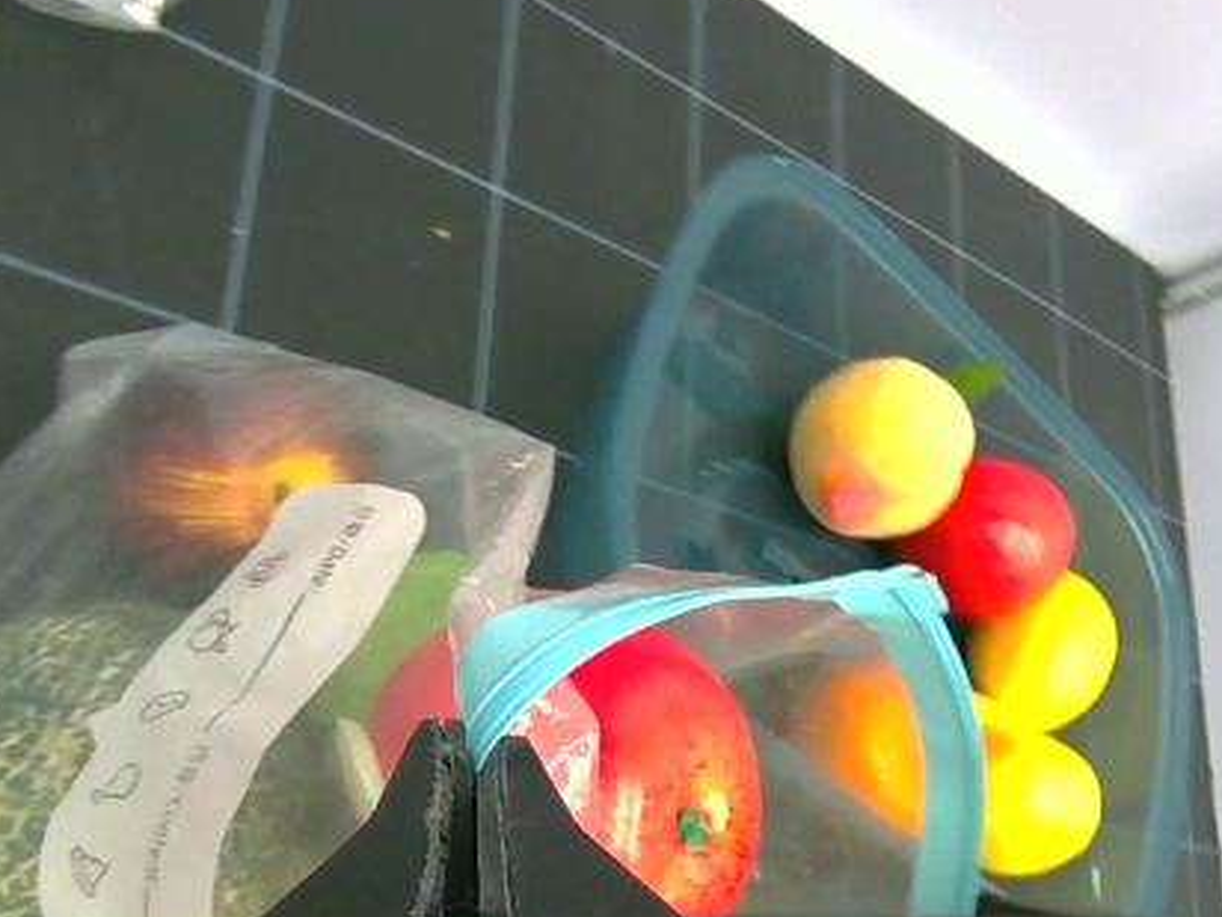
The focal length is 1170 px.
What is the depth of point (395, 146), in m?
0.46
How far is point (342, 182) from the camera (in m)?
0.44
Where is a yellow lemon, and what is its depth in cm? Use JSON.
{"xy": [1042, 660], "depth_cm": 56.0}
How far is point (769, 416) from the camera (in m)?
0.55
